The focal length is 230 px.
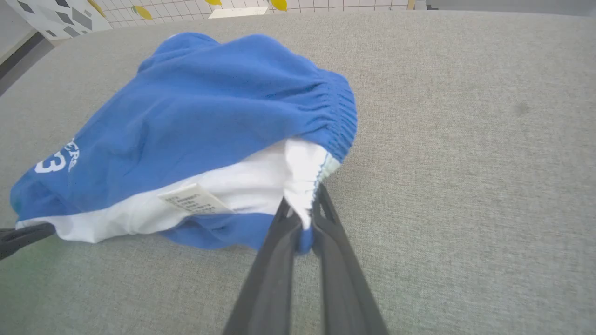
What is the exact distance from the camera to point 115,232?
17.1 centimetres

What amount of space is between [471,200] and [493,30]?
8.47 inches

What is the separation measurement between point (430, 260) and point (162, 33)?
0.458 metres

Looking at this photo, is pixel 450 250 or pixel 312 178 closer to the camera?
pixel 312 178

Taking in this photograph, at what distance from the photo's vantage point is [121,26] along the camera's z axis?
100.6cm

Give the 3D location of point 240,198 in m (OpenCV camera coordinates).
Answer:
(-0.030, 0.017, 0.119)

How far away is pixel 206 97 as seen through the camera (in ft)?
0.366

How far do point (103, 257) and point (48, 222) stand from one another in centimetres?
5.3

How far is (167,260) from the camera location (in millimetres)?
173

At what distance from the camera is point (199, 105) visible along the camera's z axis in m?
0.111

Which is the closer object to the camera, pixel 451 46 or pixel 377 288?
pixel 377 288

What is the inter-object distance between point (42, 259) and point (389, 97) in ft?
1.144

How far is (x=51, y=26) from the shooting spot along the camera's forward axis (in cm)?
109.6

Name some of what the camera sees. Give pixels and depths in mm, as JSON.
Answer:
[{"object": "gathered waistband", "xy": [335, 117], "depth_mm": 99}, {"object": "small tag", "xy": [193, 200], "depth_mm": 122}]

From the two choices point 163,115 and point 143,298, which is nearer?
point 163,115

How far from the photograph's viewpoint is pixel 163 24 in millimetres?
383

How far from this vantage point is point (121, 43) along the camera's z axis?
36.7cm

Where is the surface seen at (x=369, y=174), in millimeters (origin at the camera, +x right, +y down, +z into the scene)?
(55, 6, 175)
